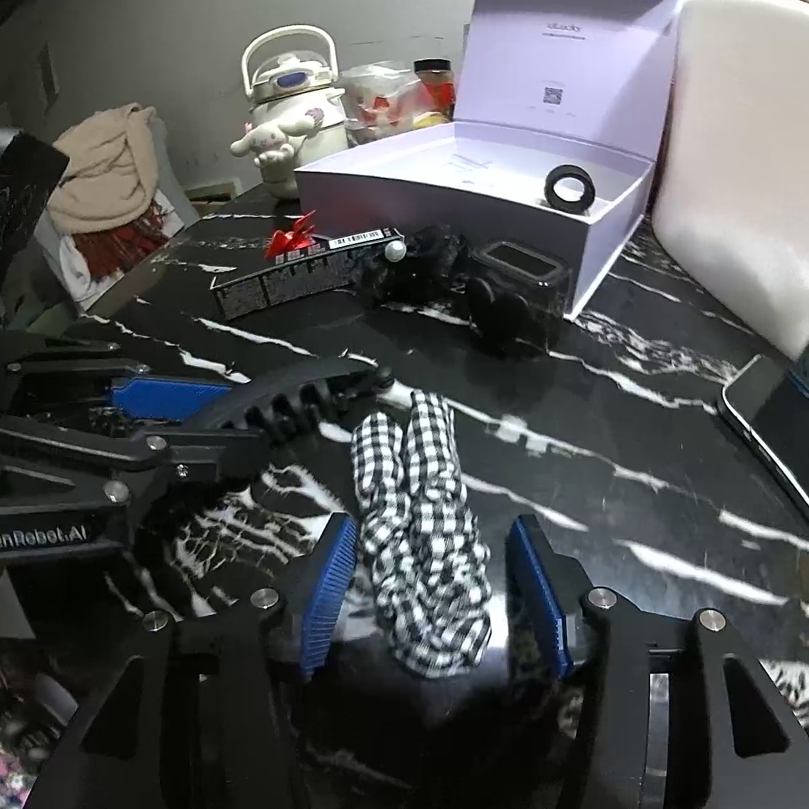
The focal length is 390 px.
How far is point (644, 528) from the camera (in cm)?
12.5
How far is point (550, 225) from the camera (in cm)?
16.5
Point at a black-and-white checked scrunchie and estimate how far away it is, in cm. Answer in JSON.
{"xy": [428, 557], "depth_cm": 10.3}
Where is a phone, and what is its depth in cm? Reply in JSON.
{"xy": [764, 418], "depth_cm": 14.2}
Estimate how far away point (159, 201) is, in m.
0.664
